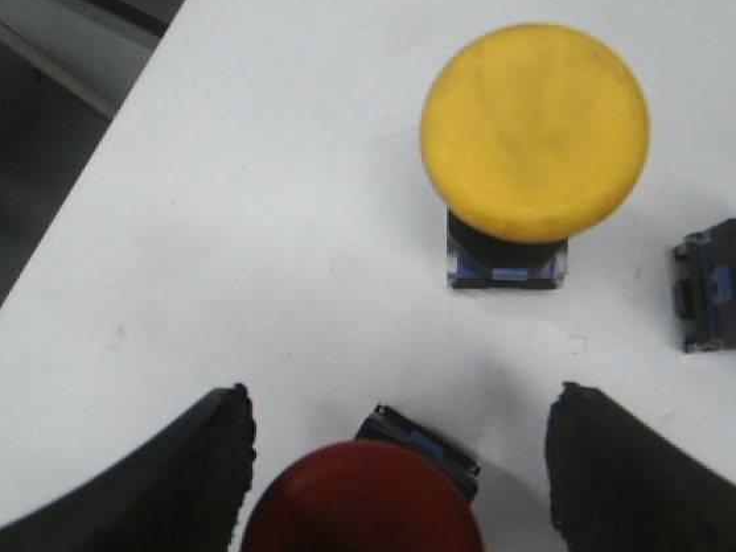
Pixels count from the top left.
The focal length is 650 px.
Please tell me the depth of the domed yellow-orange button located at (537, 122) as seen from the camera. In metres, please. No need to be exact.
0.11 metres
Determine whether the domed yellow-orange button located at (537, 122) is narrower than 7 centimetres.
yes
